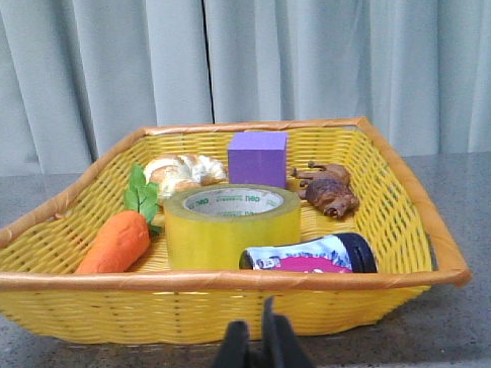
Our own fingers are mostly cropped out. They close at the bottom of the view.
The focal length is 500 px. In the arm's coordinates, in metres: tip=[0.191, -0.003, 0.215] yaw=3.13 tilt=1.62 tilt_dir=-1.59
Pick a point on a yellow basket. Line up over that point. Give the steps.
Yellow basket: at (186, 312)
Going straight down, the gripper lands: below the image
Error right in the image ≈ -0.046 m
Error up in the image ≈ 0.144 m
Image right, in the arm's axes = (cos(yaw), sin(yaw)) = (cos(3.13), sin(3.13)) = (-1.000, 0.012)
Image up, in the arm's axes = (-sin(yaw), cos(yaw)) = (-0.012, -1.000)
Move = error right · image right + error up · image up = -0.046 · (-1.000, 0.012) + 0.144 · (-0.012, -1.000) = (0.044, -0.145) m
Target = tip + move = (0.191, -0.003) + (0.044, -0.145) = (0.235, -0.148) m
Length of the move = √(0.044² + (-0.145)²) = 0.152 m
Lined up already (within 0.02 m)? 0.152 ≥ 0.02, so no
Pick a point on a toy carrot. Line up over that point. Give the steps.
Toy carrot: at (121, 240)
Going straight down, the gripper lands: below the image
Error right in the image ≈ -0.113 m
Error up in the image ≈ 0.269 m
Image right, in the arm's axes = (cos(yaw), sin(yaw)) = (cos(3.13), sin(3.13)) = (-1.000, 0.012)
Image up, in the arm's axes = (-sin(yaw), cos(yaw)) = (-0.012, -1.000)
Move = error right · image right + error up · image up = -0.113 · (-1.000, 0.012) + 0.269 · (-0.012, -1.000) = (0.110, -0.270) m
Target = tip + move = (0.191, -0.003) + (0.110, -0.270) = (0.301, -0.273) m
Length of the move = √(0.110² + (-0.270)²) = 0.292 m
Lined up already (within 0.02 m)? 0.292 ≥ 0.02, so no
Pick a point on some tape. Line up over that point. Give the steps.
Tape: at (214, 221)
Going straight down, the gripper lands: below the image
Error right in the image ≈ -0.035 m
Error up in the image ≈ 0.235 m
Image right, in the arm's axes = (cos(yaw), sin(yaw)) = (cos(3.13), sin(3.13)) = (-1.000, 0.012)
Image up, in the arm's axes = (-sin(yaw), cos(yaw)) = (-0.012, -1.000)
Move = error right · image right + error up · image up = -0.035 · (-1.000, 0.012) + 0.235 · (-0.012, -1.000) = (0.032, -0.235) m
Target = tip + move = (0.191, -0.003) + (0.032, -0.235) = (0.223, -0.238) m
Length of the move = √(0.032² + (-0.235)²) = 0.237 m
Lined up already (within 0.02 m)? 0.237 ≥ 0.02, so no
